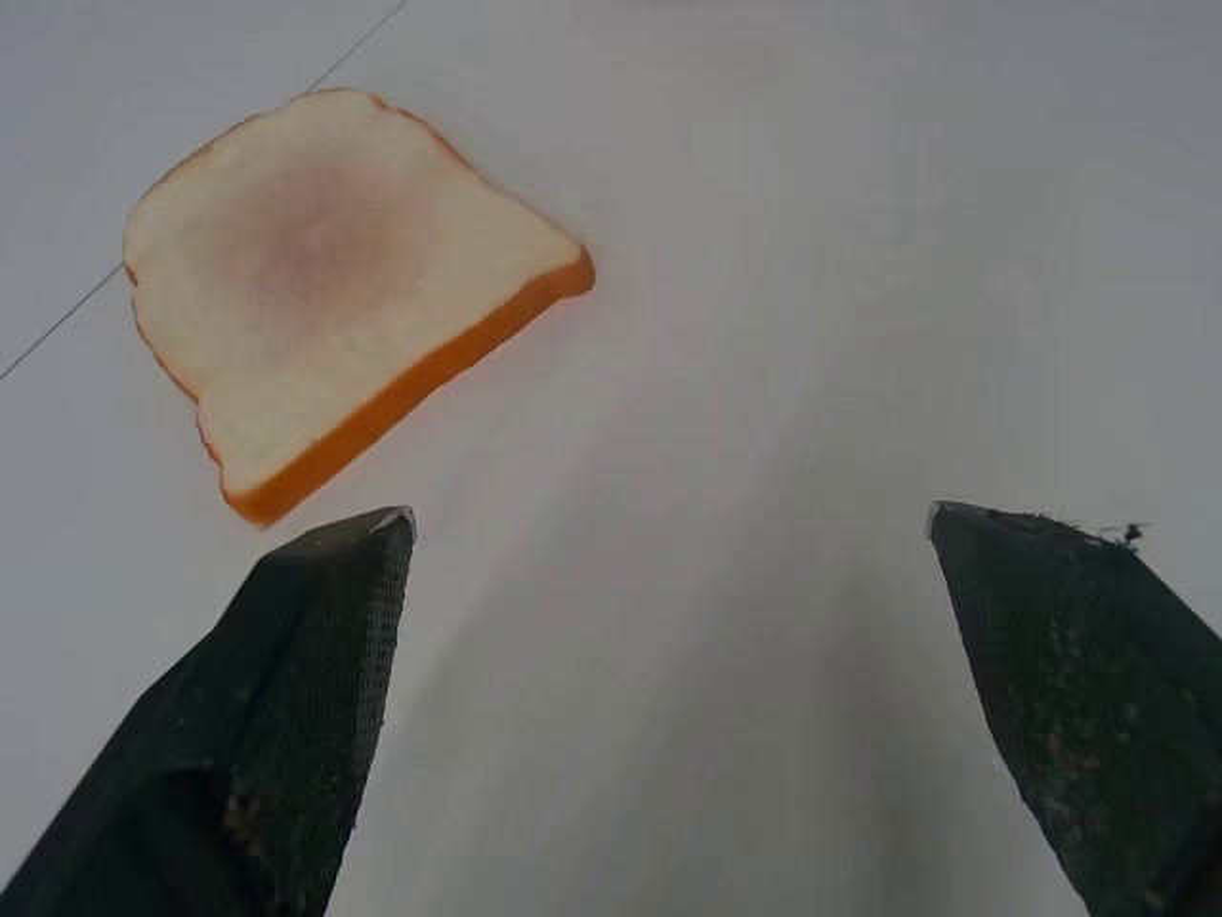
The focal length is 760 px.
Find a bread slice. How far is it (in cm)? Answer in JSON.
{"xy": [325, 266], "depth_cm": 21.9}
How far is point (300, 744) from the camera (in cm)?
6.6
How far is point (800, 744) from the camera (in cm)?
13.9
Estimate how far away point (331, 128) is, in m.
0.243
